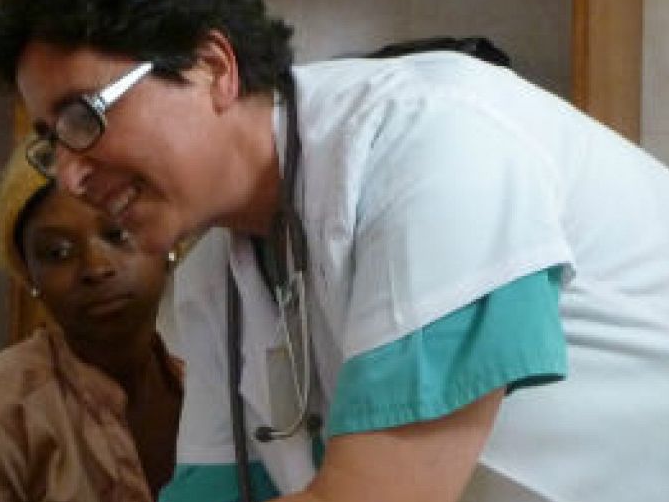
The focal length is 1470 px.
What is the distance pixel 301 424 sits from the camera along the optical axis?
1.18m

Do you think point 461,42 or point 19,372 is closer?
point 19,372

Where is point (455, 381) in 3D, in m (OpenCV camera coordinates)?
(0.08, 0.08, 0.95)

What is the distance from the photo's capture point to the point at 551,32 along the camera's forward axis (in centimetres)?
246

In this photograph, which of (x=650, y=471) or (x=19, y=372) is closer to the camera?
(x=650, y=471)

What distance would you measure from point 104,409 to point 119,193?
0.81 meters

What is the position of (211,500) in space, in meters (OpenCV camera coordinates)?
(-0.11, 0.22, 1.30)

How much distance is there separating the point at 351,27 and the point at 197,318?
138 centimetres

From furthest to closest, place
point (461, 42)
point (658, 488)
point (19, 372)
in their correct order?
point (461, 42), point (19, 372), point (658, 488)

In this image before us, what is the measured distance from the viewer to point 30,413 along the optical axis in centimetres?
183

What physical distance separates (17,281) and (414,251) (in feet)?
4.96

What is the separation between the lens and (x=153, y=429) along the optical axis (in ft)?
6.28

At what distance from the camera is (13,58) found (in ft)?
3.67

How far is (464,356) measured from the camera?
0.96 metres

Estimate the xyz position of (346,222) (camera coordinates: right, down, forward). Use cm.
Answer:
(1, -2, 105)

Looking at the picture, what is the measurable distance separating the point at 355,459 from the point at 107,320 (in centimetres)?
102

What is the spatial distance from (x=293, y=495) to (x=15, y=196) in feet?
3.52

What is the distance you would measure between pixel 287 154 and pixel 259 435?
9.4 inches

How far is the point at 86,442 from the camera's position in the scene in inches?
72.3

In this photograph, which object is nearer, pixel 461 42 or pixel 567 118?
pixel 567 118

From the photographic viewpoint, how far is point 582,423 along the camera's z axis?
113 centimetres

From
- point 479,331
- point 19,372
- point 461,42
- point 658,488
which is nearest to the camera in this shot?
point 479,331

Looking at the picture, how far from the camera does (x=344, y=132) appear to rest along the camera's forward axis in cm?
108
